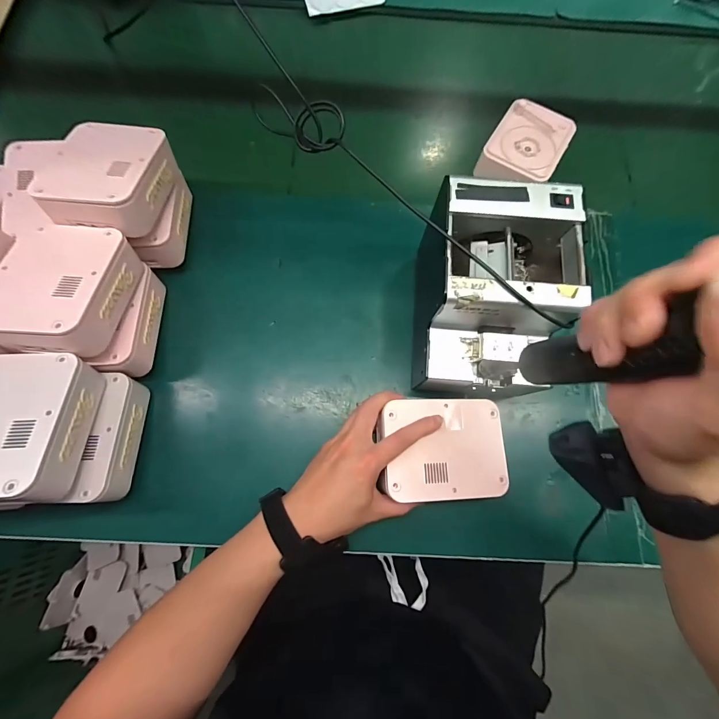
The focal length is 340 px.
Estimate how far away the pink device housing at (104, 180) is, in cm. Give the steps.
Endpoints: (33, 179), (179, 178)
Real span ~ 15.6 cm
Span in pixels = sqrt((179 - 33)**2 + (179 - 178)**2) = 146 px
Distance = focal length * real span / span in pixels = 340 * 15.6 / 146 = 36.3 cm
